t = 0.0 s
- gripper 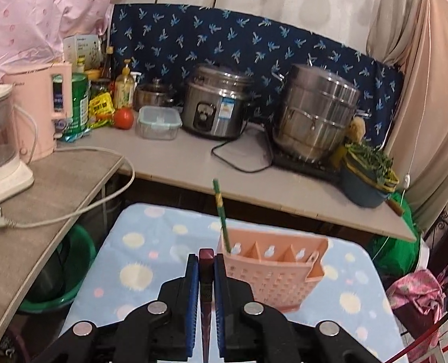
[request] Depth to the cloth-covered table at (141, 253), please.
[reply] 450 millimetres
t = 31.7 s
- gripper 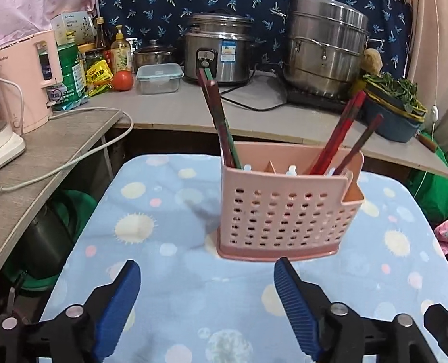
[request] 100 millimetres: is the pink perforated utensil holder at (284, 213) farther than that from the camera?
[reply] Yes
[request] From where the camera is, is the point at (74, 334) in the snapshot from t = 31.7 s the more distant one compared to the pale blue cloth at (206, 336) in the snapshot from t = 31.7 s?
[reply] No
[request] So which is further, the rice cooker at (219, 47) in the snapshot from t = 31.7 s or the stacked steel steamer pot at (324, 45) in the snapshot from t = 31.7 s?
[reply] The rice cooker
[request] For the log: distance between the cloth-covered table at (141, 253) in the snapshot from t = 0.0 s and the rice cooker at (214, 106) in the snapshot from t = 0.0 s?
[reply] 562 millimetres
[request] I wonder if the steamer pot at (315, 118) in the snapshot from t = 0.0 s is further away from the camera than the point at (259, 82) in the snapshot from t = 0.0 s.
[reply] No
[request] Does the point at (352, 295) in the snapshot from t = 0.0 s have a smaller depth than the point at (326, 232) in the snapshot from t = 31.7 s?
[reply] No
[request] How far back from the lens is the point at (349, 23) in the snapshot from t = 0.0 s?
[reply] 937 millimetres
